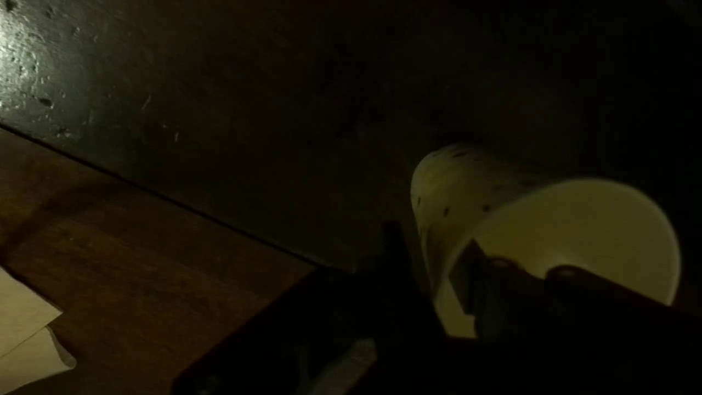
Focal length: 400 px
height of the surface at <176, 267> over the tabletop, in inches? 0.0
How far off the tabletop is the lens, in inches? 8.6
